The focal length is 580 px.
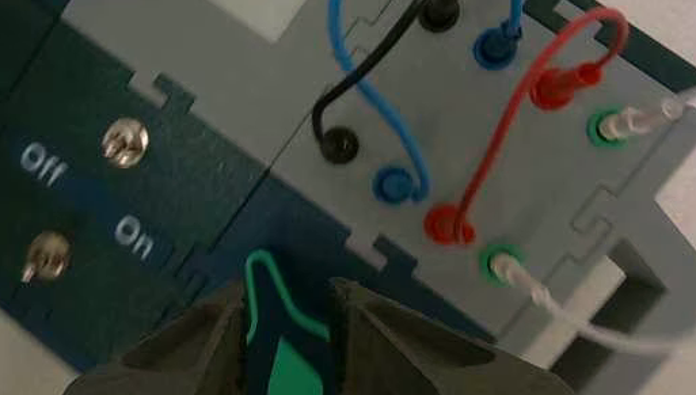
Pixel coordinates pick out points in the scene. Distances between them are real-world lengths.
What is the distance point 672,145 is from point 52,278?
22.4 cm

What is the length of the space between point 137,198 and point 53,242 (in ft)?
0.125

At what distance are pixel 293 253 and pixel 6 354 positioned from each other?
0.206 meters

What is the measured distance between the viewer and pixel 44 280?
20.9 centimetres

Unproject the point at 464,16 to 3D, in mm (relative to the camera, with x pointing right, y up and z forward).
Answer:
(39, 62, 205)

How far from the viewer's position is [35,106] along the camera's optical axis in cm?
20.6

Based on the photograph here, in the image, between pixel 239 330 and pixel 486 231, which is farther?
pixel 486 231

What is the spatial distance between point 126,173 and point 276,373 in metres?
0.091

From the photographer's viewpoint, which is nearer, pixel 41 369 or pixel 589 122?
pixel 589 122

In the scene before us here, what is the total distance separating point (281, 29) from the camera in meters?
0.205

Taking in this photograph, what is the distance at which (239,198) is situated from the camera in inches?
8.17

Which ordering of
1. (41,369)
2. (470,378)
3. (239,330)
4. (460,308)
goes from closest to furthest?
(470,378) < (239,330) < (460,308) < (41,369)

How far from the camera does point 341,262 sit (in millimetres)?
208

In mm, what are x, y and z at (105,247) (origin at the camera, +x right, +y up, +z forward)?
(-92, -19, 208)

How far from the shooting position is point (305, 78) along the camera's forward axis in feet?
0.676

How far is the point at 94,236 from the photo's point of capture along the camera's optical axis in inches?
8.19

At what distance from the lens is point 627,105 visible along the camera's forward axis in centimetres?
20.6
